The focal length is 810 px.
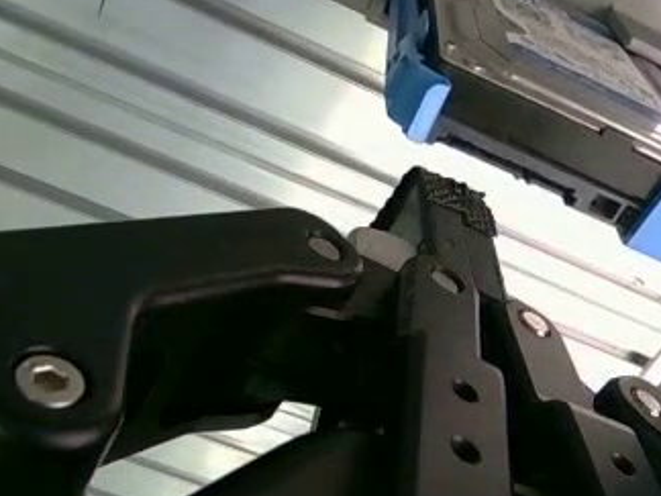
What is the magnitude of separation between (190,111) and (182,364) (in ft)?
0.959

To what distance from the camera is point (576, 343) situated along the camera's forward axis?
42.9 centimetres

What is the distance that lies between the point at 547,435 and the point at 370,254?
0.044 meters

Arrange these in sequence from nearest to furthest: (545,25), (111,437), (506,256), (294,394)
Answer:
(111,437) → (294,394) → (545,25) → (506,256)

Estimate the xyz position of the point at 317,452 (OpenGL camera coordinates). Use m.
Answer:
(-0.001, -0.021, -0.085)

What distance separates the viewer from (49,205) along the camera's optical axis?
410mm

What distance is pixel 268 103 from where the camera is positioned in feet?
1.221

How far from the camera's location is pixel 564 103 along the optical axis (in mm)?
205

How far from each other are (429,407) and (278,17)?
29.1 centimetres

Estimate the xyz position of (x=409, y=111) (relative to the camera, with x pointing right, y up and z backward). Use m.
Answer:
(0.019, 0.033, -0.195)

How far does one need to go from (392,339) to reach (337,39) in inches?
10.63

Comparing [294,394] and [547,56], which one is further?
[547,56]

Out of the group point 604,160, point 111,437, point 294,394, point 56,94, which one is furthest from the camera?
point 56,94

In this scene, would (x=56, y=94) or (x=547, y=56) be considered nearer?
(x=547, y=56)

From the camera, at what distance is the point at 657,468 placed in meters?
0.104

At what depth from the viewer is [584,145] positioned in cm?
20.4

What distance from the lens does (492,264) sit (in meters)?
0.138

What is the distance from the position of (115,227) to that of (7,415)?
0.107 ft

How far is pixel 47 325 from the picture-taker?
3.05 inches

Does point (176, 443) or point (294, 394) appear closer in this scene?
point (294, 394)

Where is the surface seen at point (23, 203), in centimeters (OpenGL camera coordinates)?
(-15.1, 2.2, -41.1)

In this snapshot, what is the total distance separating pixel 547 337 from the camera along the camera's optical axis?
4.79 inches

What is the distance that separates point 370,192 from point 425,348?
0.297 metres
